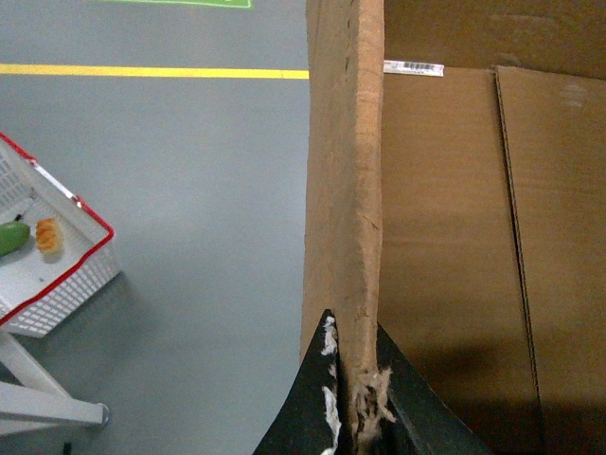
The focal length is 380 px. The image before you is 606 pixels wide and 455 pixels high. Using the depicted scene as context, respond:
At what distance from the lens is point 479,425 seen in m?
0.24

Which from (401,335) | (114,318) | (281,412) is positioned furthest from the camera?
(114,318)

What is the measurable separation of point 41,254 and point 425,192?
1.16 metres

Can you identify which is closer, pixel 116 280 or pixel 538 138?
pixel 538 138

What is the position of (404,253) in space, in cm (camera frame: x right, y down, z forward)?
(6.6, 1.1, 27.1)

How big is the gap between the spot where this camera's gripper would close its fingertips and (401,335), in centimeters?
16.6

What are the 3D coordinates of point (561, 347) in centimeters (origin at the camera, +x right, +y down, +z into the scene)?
(17.1, 7.5, 25.9)

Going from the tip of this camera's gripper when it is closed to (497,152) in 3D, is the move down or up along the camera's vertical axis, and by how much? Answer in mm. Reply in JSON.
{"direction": "up", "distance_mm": 90}

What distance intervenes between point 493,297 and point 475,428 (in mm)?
87

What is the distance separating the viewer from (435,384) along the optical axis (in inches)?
9.66

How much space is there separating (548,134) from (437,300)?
0.17 m

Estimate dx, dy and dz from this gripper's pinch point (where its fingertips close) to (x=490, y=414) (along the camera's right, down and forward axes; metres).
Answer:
(0.106, 0.091, 0.144)

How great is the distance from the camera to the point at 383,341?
3.03 inches

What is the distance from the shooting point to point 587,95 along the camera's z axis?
321 millimetres

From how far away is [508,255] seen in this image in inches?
10.92

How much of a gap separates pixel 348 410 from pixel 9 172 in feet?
4.01

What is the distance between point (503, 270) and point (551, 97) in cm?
16.0

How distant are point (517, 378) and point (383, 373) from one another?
231mm

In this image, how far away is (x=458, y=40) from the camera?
29.6 cm

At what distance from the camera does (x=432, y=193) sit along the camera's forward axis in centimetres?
28.7

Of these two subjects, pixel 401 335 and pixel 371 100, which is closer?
pixel 371 100

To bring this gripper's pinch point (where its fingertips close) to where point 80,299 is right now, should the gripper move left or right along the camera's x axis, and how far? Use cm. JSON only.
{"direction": "left", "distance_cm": 64.2}

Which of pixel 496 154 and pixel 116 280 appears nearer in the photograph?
pixel 496 154

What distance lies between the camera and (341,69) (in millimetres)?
98

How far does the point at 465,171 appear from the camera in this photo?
29.4 cm

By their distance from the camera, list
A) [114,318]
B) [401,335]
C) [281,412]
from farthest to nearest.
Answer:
[114,318]
[401,335]
[281,412]

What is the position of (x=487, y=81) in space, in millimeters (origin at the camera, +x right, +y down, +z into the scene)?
(147, -131, 318)
